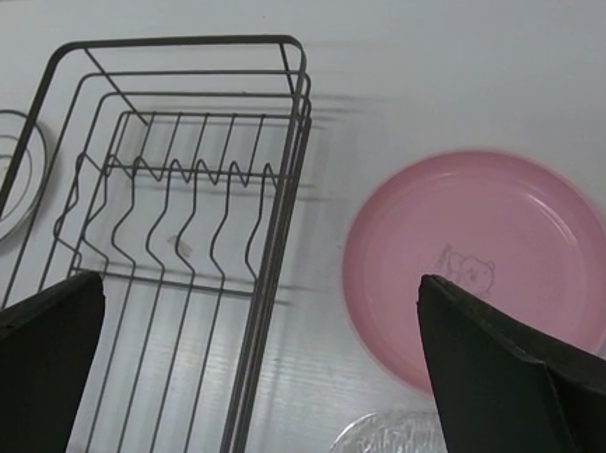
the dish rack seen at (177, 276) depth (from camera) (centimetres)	51
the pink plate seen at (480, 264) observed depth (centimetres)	44
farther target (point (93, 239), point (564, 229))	point (93, 239)
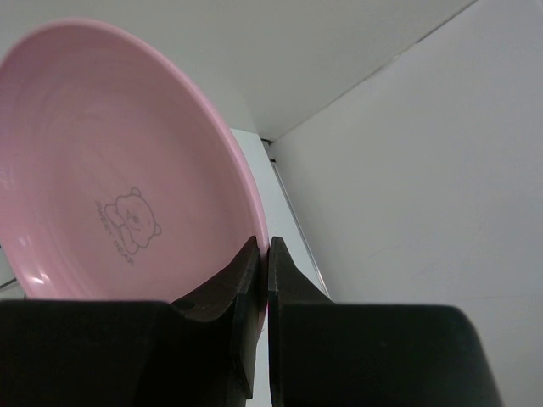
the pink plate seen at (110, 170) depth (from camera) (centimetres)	18
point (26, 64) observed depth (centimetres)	16
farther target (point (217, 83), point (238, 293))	point (217, 83)
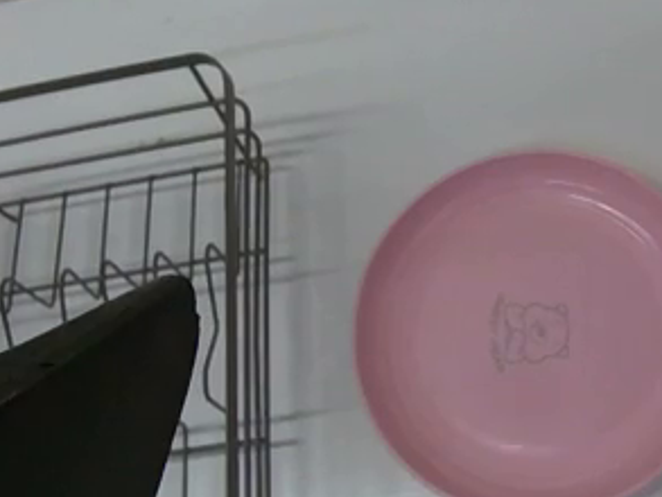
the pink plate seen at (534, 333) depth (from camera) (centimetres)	48
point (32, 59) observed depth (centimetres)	68
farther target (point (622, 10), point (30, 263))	point (30, 263)
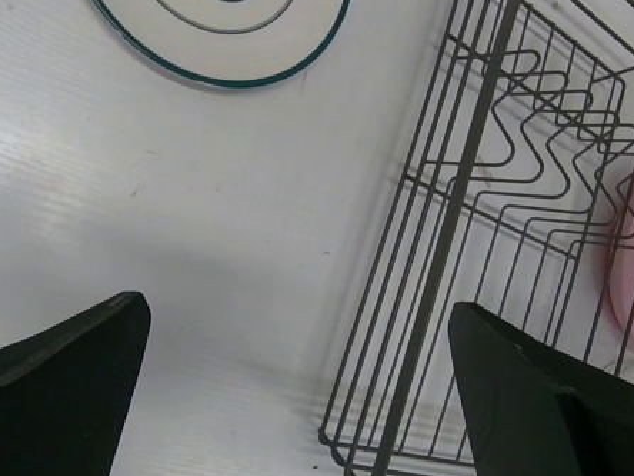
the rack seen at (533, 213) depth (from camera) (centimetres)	49
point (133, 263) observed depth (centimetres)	33
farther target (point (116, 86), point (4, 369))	point (116, 86)
